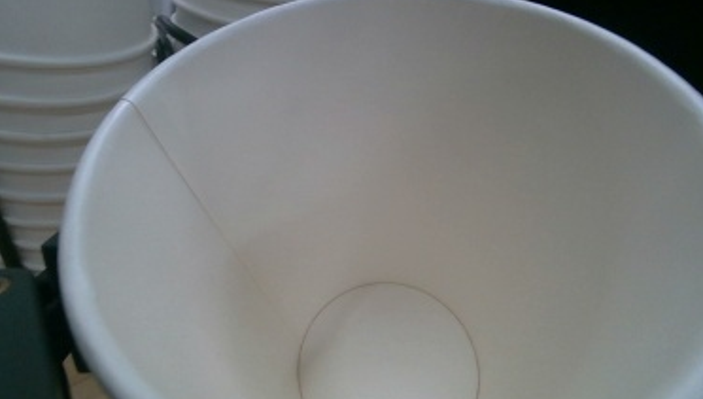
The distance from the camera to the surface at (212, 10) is 19.4 centimeters.
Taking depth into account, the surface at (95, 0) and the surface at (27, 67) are 3.3 centimeters apart.
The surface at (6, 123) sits 14.5 centimeters from the camera.
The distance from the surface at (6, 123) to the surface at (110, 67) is 4.2 centimeters.
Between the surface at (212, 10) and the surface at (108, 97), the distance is 6.8 centimeters.
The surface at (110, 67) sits 15.6 centimeters from the camera.
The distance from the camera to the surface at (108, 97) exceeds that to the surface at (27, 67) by 2.3 centimeters.
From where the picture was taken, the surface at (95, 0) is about 14.2 centimeters away.
